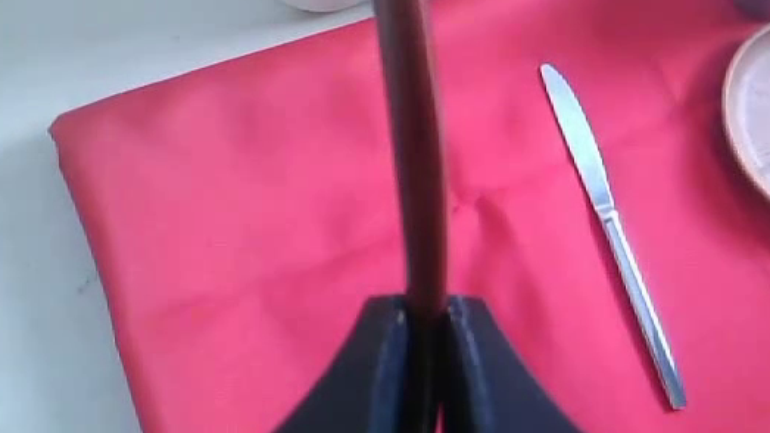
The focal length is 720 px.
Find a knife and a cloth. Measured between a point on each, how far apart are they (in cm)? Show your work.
Knife: pixel (571, 121), depth ≈ 44.2 cm
Cloth: pixel (231, 184), depth ≈ 39.8 cm
Gap in the image plane ≈ 19.9 cm
Depth gap = 44.2 − 39.8 = 4.4 cm
Distance = √(gap in the image plane² + depth gap²) = √(19.9² + 4.4²) = 20.4 cm
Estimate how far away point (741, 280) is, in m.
0.417
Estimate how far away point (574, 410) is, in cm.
38.3
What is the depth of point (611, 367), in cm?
39.3
